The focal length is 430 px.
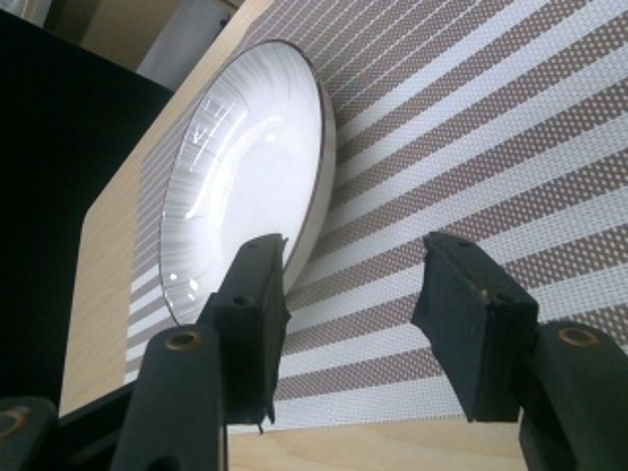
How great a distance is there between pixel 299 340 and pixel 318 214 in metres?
0.074

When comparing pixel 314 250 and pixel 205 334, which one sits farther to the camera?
pixel 314 250

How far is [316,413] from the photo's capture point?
0.211m

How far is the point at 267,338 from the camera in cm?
7.9

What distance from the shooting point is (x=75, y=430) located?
0.062 m

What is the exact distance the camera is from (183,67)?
219.7 cm

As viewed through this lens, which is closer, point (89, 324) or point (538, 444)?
point (538, 444)

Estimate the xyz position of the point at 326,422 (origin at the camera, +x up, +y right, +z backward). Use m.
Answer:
(-0.090, 0.006, -0.205)

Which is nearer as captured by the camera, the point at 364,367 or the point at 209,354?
the point at 209,354

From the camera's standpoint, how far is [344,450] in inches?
7.66

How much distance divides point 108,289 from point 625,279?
1.623 ft

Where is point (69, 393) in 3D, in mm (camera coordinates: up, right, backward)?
(-196, -303, -526)

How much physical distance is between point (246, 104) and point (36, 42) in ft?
4.166

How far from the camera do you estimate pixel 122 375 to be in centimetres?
41.0

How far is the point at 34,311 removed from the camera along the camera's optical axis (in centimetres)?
123.0

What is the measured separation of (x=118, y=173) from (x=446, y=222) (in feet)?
1.646

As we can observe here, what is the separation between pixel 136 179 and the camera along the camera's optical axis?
498 mm

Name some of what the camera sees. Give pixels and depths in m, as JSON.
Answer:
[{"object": "striped placemat", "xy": [530, 165], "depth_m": 0.155}, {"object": "white plate", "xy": [244, 165], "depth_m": 0.306}]
